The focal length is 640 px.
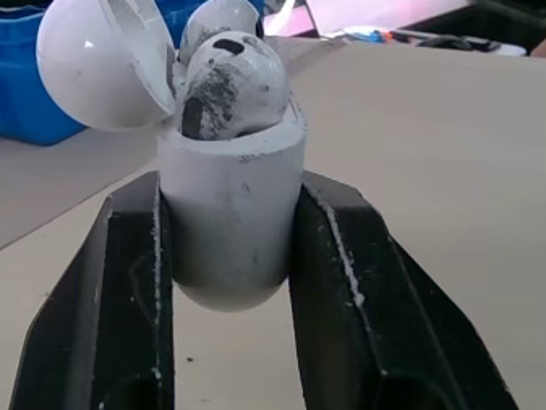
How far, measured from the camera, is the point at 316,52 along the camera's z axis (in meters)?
0.62

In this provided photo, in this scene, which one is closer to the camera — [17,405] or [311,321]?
[17,405]

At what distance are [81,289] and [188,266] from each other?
19 millimetres

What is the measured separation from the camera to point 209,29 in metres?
0.10

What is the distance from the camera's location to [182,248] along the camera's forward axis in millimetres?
84

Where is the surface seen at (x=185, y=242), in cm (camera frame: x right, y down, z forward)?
(-1.1, 0.5, 8.3)

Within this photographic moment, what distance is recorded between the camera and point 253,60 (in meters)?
0.08

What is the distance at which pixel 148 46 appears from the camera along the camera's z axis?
0.258 feet

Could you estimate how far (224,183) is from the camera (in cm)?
7.7

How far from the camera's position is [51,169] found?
1.217 feet

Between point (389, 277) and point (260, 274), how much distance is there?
20 millimetres

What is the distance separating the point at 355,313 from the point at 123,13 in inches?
1.78

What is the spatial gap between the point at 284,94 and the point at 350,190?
0.02 m

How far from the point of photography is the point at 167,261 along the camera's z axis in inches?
2.88

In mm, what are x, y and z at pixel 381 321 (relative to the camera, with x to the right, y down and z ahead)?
(10, 11, 66)

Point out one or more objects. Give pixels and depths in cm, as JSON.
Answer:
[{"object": "open glossy white earbud case", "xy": [229, 221], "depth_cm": 8.0}]
